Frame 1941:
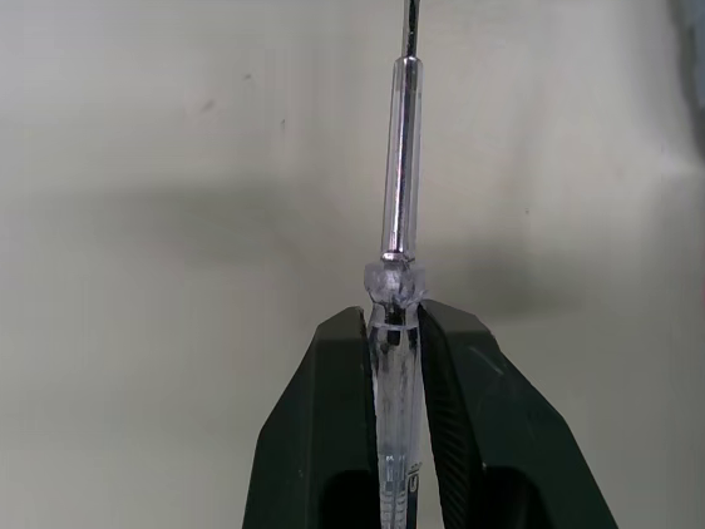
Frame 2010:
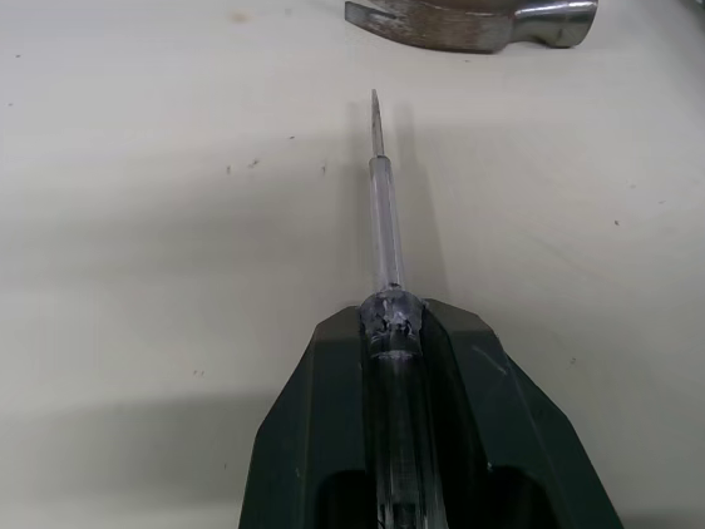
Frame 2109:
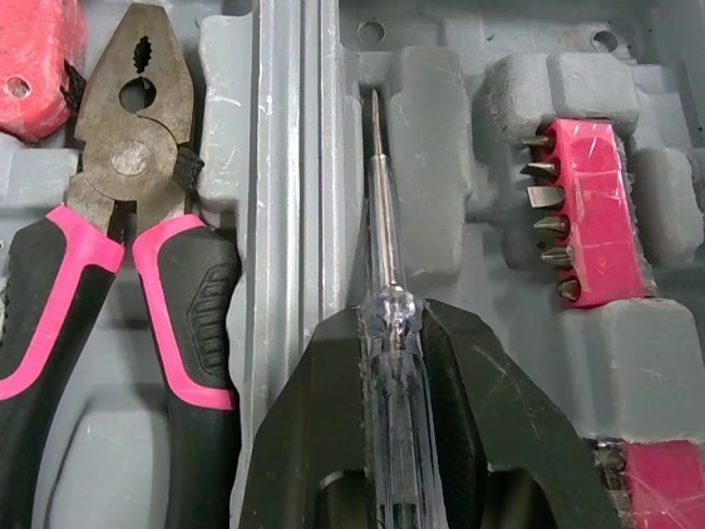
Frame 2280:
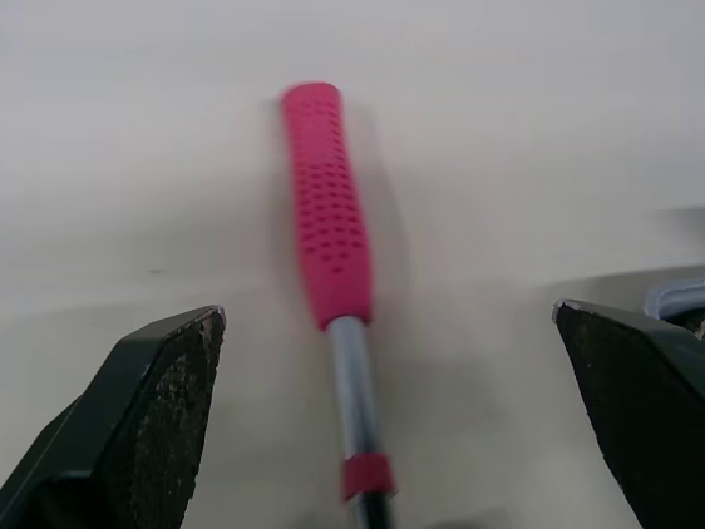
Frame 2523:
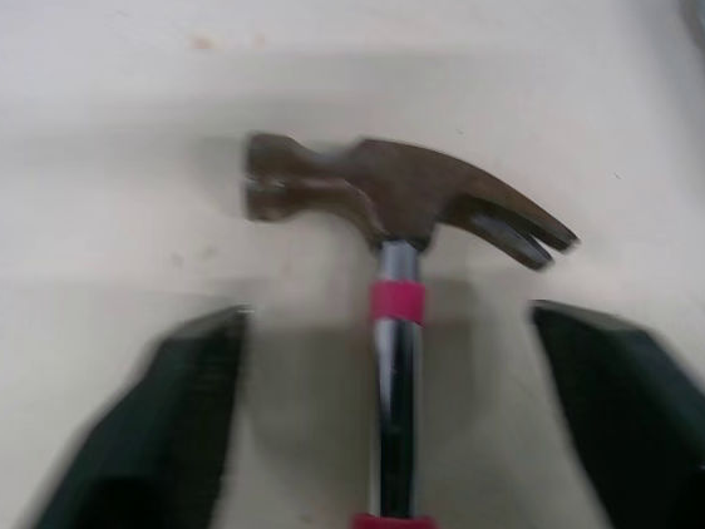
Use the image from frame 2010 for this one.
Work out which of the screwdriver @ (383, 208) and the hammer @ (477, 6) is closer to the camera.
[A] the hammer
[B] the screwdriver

B

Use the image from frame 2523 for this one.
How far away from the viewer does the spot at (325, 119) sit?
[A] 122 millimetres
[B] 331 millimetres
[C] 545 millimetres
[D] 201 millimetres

A

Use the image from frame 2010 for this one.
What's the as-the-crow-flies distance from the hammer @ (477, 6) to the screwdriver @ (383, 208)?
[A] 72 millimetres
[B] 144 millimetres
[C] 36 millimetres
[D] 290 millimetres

A

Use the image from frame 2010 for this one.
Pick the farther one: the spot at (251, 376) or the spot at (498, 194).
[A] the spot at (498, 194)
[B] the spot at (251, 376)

A

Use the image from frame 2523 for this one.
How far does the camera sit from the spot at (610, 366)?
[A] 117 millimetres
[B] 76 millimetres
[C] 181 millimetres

B

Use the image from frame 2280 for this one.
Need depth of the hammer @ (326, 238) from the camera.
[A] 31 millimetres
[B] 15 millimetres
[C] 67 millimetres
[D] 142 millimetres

D

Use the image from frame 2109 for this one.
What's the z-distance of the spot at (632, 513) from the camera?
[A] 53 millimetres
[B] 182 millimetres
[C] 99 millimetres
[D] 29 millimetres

C

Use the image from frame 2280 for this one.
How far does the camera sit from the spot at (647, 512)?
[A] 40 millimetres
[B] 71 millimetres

B

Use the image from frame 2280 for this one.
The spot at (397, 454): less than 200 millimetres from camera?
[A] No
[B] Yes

B

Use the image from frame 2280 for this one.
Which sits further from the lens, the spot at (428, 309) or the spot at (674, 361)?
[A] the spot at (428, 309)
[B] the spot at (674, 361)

A

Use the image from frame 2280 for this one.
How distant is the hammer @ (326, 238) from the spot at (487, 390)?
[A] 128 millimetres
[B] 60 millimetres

B

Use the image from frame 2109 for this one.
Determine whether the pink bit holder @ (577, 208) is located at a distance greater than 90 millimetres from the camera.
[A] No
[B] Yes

B

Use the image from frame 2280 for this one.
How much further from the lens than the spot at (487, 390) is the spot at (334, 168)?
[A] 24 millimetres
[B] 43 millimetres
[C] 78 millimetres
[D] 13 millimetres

B

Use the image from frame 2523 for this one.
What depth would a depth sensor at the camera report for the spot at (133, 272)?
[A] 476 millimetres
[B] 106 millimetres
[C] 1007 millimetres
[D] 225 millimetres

B

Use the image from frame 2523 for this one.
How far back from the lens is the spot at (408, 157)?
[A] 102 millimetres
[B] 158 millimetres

A

